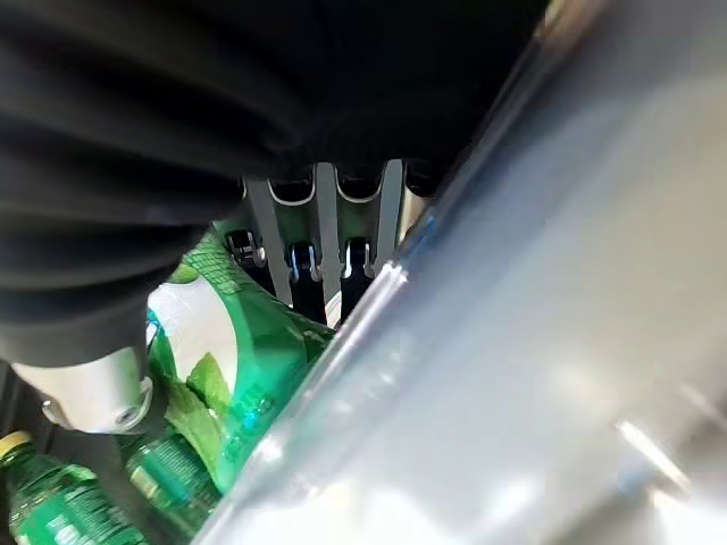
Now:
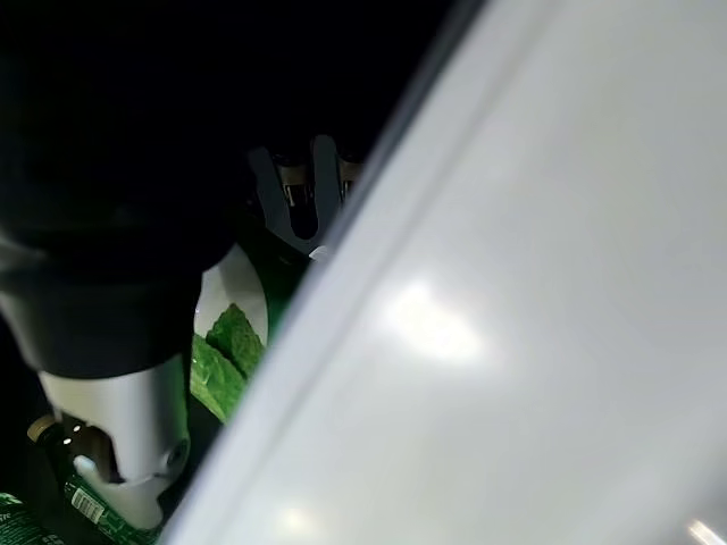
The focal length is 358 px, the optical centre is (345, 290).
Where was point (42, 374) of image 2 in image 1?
on the gripper
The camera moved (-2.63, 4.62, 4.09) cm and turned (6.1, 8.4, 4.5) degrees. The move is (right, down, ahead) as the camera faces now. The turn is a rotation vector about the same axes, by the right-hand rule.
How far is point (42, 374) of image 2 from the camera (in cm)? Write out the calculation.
Same point in image 1: it moves with the camera, so can't triangulate
Estimated depth ≈ 5.9 cm
